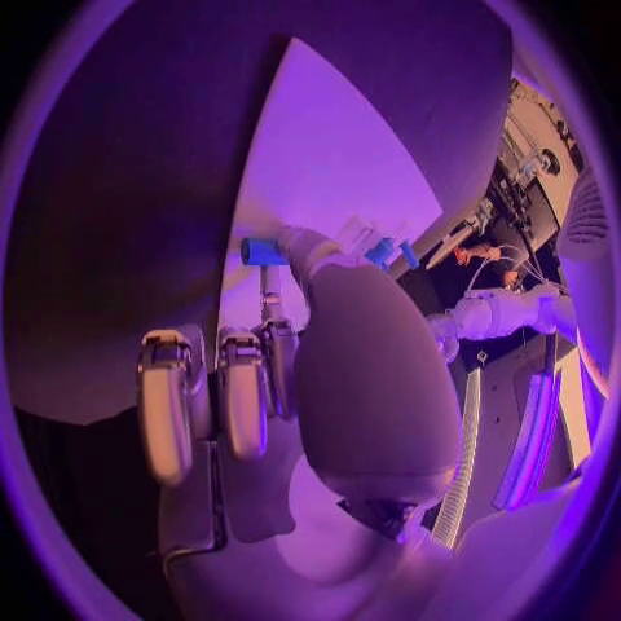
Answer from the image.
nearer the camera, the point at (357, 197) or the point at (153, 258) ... the point at (153, 258)
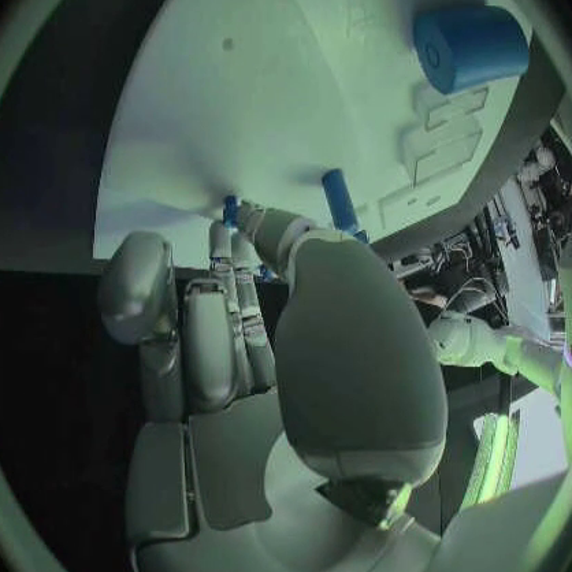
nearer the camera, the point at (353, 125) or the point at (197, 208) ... the point at (353, 125)
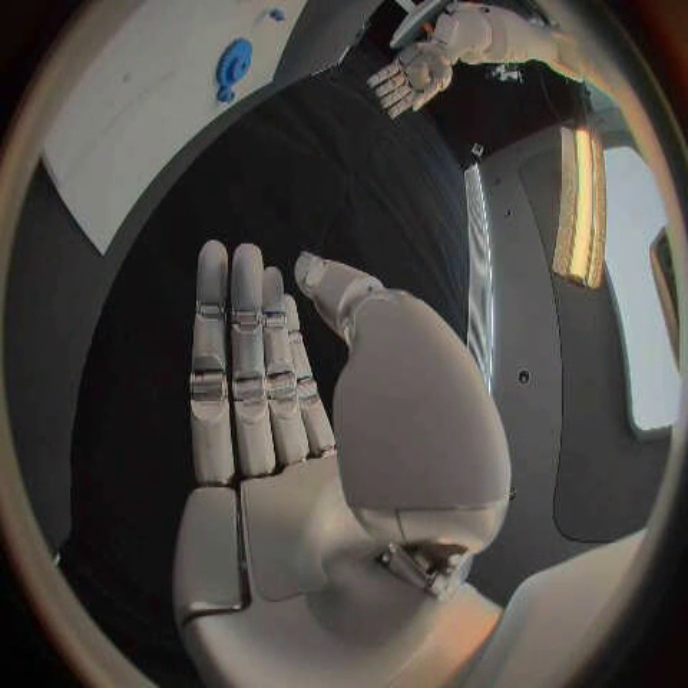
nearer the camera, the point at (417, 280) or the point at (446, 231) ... the point at (417, 280)
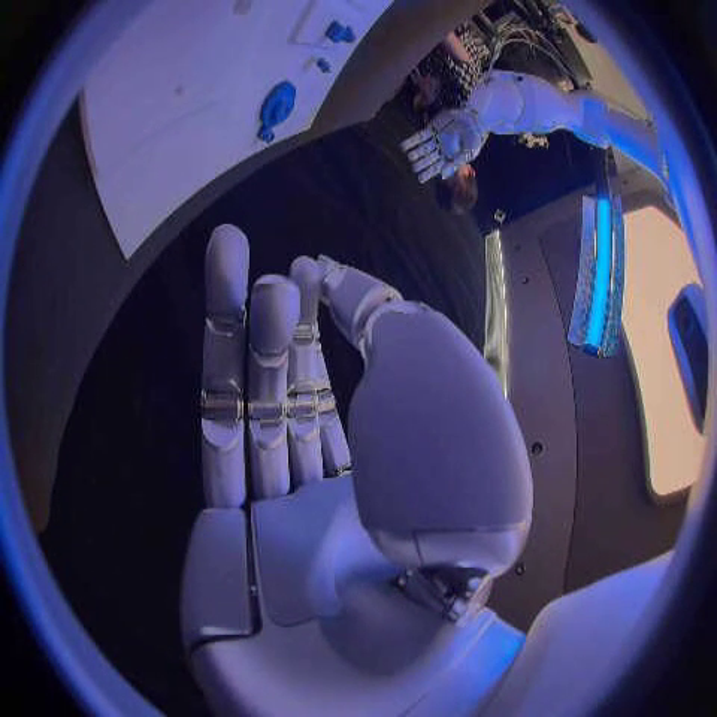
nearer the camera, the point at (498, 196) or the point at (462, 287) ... the point at (462, 287)
